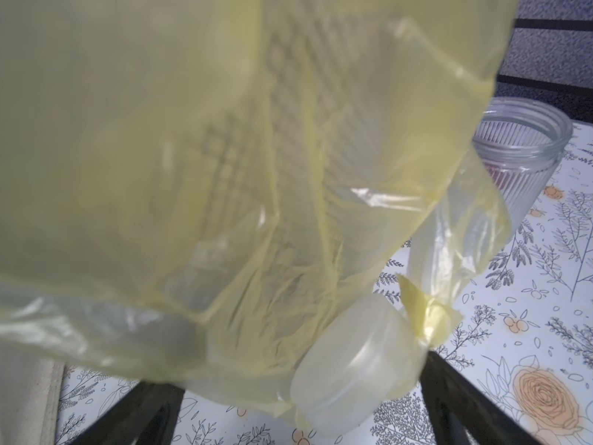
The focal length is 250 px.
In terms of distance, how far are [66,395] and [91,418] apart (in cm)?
4.4

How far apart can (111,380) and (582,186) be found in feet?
1.88

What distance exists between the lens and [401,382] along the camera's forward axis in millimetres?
90

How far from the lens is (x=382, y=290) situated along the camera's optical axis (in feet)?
0.87

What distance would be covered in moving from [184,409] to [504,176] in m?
0.32

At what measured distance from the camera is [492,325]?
0.738 ft

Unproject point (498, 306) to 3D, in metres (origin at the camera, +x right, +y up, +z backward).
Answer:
(0.191, -0.074, -0.234)

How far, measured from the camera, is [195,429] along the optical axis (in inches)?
8.47

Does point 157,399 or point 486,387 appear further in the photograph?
point 486,387

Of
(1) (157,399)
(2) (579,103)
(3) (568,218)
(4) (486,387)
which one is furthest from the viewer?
(2) (579,103)

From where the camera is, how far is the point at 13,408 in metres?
0.23

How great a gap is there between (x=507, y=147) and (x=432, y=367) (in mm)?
168

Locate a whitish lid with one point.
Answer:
(355, 361)

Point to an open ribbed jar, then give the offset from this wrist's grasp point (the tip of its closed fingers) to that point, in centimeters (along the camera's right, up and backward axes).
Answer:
(517, 161), offset (15.8, 9.1, -8.2)

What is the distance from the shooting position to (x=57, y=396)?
0.25m

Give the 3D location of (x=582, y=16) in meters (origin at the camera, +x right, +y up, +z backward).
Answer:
(0.435, 0.294, -0.372)

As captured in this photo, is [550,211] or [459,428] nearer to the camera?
[459,428]

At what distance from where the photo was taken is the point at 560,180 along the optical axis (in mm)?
314

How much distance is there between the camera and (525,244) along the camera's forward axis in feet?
0.88
